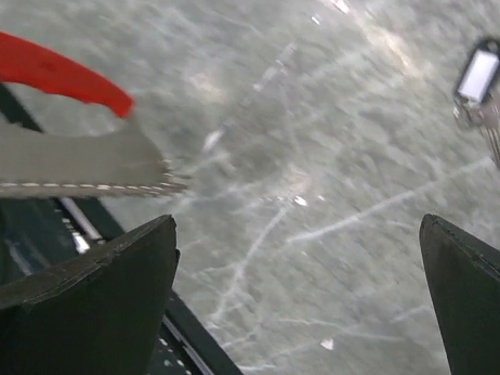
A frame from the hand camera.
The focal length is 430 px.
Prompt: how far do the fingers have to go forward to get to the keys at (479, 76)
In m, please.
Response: about 0.140 m

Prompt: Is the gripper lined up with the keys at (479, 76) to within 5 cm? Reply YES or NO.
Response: NO

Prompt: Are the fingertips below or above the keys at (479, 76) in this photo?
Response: below

